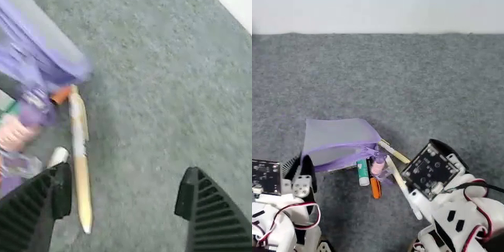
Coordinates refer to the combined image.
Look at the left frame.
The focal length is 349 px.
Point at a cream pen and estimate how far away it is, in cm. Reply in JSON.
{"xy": [79, 161], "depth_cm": 32.7}
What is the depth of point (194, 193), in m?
0.11
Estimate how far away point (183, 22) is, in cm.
46.1
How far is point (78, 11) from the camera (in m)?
0.41
